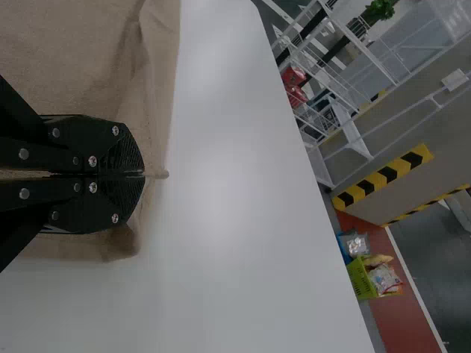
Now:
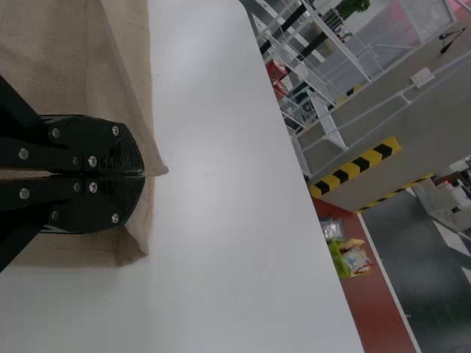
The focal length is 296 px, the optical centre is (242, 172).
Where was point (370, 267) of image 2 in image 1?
[400, 287]
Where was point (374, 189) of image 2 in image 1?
[403, 200]
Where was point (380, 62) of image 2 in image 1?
[407, 65]
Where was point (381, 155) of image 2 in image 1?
[409, 164]
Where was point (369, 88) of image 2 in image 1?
[395, 92]
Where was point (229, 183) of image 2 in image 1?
[219, 189]
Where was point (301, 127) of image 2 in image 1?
[322, 136]
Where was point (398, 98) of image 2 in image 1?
[427, 102]
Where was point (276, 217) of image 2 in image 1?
[279, 231]
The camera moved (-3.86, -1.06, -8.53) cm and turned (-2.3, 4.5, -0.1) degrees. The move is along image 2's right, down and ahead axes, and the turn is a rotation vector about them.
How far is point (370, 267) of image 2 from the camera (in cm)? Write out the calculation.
Same point in image 1: (400, 287)
Lens distortion: small
Corrected for the turn = (400, 287) rotated by (2.3, -4.5, 0.1) degrees = (369, 270)
Parallax in y = 270 − 267 = 3 px, too small to triangulate
Depth by eye ≈ 199.7 cm
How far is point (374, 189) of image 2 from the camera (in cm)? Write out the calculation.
Same point in image 1: (403, 200)
Lens distortion: small
Corrected for the turn = (403, 200) rotated by (2.3, -4.5, 0.1) degrees = (374, 187)
Parallax in y = 187 − 189 = -2 px, too small to triangulate
Depth by eye ≈ 263.0 cm
